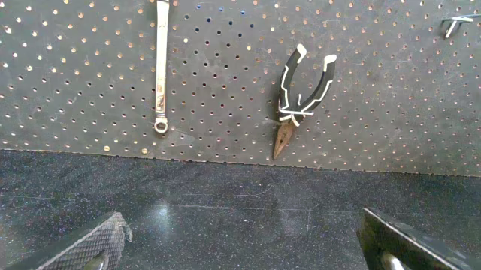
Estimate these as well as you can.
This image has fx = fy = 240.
[INFO] the pliers at (294,111) depth from viewpoint: 30.6 centimeters
[INFO] gripper tip distance to the pegboard at (393,123): 36.4 centimeters
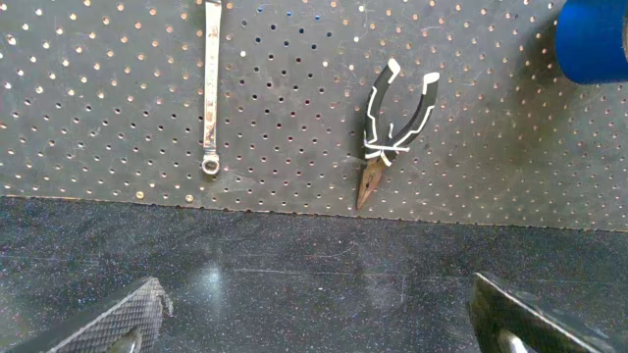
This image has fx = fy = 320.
[INFO] the pliers at (383,147) depth from viewpoint: 30.3 centimeters
[INFO] gripper tip distance to the blue tape roll at (592,19): 33.8 centimeters
